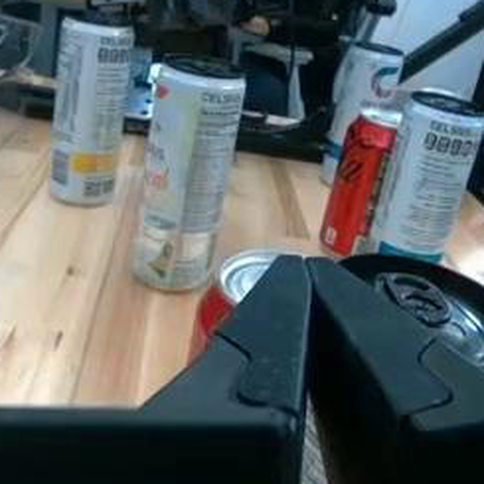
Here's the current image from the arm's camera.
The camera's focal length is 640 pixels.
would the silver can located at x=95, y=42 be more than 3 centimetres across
yes
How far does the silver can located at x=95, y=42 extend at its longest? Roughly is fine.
13 centimetres
